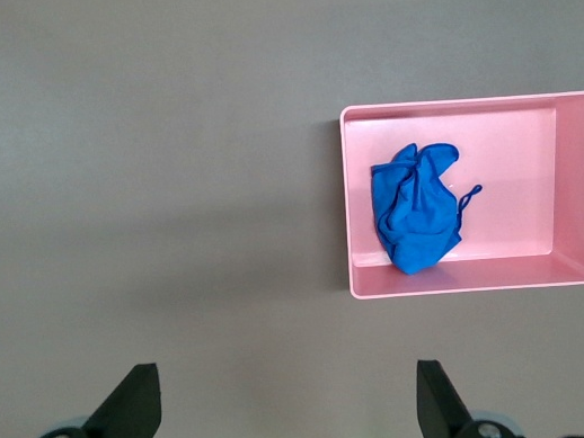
<question>More than 40 inches between the camera and the surface at (129, 262)?
[A] Yes
[B] No</question>
<answer>B</answer>
<question>More than 30 inches between the camera and the surface at (274, 162)?
[A] No
[B] Yes</question>
<answer>A</answer>
<question>More than 58 inches between the camera and the surface at (380, 182)?
[A] No
[B] Yes</question>
<answer>A</answer>
<question>More than 34 inches between the camera and the surface at (297, 55)?
[A] No
[B] Yes</question>
<answer>A</answer>
<question>More than 13 inches between the camera and the surface at (469, 131)?
[A] Yes
[B] No</question>
<answer>A</answer>
<question>More than 10 inches between the camera and the surface at (430, 416)?
[A] Yes
[B] No</question>
<answer>B</answer>
<question>What's the distance to the surface at (497, 271) from the camera position?
[A] 13 inches
[B] 40 inches
[C] 23 inches</question>
<answer>C</answer>
